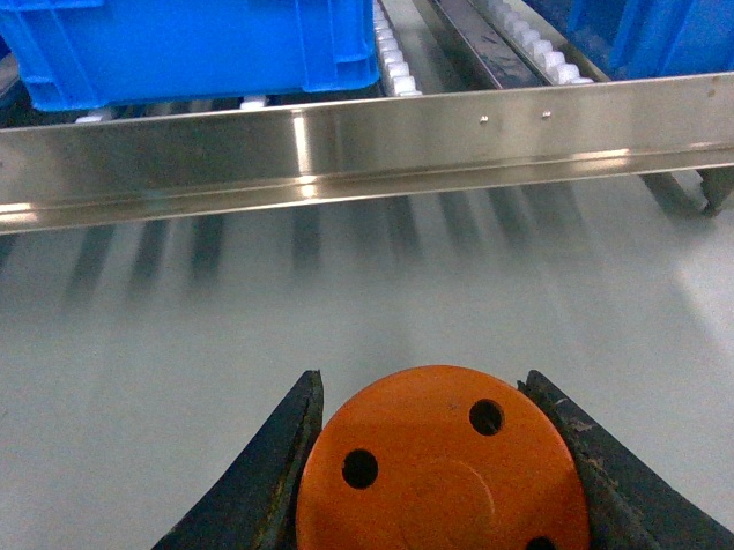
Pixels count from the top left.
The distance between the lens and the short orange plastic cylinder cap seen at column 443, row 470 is 0.070 m.
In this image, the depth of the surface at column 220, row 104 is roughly 0.475 m.
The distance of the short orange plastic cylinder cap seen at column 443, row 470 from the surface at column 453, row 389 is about 0.013 m.
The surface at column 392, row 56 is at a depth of 0.516 m.
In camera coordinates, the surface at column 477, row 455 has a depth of 0.071 m.
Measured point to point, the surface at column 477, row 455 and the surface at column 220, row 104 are 0.482 m apart.
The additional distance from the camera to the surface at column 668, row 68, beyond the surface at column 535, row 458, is 0.383 m.
